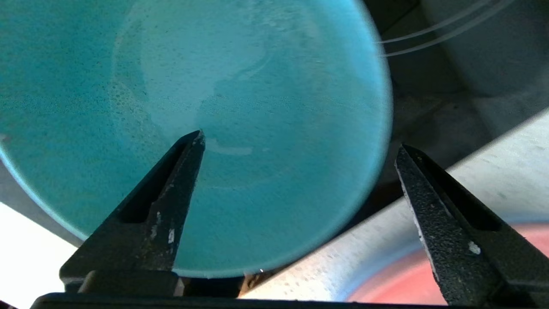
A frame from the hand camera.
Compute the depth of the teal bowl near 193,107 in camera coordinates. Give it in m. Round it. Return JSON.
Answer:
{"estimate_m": 0.14}
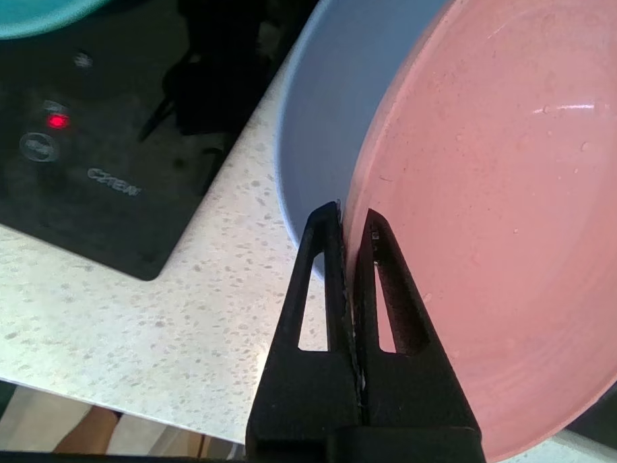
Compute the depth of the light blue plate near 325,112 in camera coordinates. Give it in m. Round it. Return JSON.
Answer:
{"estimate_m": 0.20}
